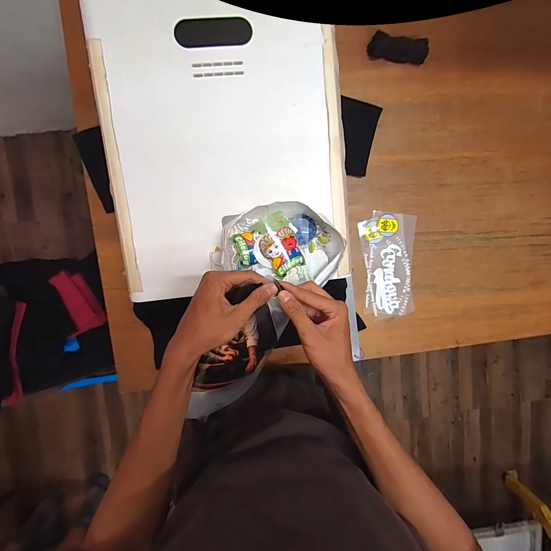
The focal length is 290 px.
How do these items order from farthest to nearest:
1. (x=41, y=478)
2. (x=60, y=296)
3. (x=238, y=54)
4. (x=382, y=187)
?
(x=41, y=478) → (x=60, y=296) → (x=382, y=187) → (x=238, y=54)

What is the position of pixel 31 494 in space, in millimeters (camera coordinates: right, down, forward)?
(-1250, 1119, 1475)

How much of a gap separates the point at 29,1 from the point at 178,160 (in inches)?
60.54

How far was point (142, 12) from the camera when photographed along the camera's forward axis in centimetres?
44.7

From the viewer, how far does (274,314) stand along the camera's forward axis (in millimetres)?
373

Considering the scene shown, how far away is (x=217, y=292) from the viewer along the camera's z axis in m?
0.342

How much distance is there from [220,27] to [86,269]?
2.389 ft

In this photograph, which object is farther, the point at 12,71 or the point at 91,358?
the point at 12,71

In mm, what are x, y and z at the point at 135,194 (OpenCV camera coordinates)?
(-234, -136, 482)

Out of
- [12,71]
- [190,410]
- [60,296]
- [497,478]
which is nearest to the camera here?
[190,410]

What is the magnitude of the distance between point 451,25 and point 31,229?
1.764m

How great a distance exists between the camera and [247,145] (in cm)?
48.5

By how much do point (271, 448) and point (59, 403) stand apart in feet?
5.250

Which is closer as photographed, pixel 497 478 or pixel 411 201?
pixel 411 201

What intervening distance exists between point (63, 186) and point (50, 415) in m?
1.141

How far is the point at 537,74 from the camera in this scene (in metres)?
0.697

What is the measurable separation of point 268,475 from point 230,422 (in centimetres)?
12.6

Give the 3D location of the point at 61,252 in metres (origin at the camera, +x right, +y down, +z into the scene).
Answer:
(-1.078, -0.115, 1.452)

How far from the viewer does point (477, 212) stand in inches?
28.07

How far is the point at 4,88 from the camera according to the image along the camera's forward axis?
1258mm

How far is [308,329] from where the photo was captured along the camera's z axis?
342 mm

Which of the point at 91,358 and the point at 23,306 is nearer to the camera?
the point at 23,306

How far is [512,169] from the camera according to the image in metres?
0.711
